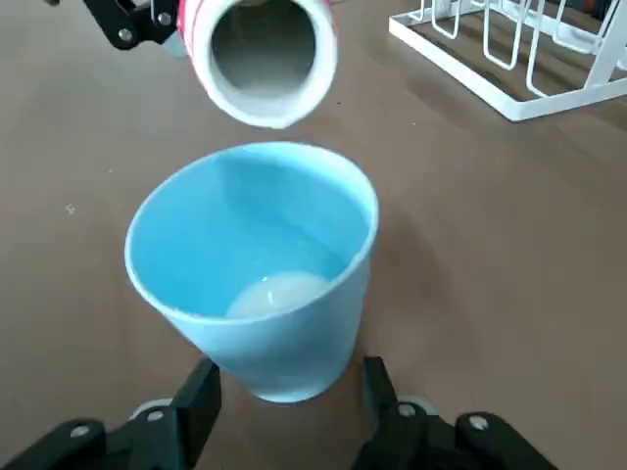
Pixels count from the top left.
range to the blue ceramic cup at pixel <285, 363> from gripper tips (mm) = 46
